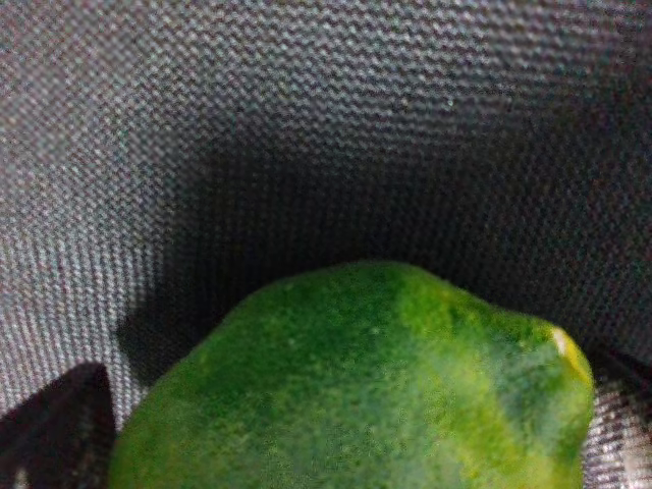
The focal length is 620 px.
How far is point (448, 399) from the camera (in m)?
0.074
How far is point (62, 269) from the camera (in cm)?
11.7
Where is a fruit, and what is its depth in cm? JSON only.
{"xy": [368, 374], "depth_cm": 7.4}
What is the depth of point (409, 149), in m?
0.100
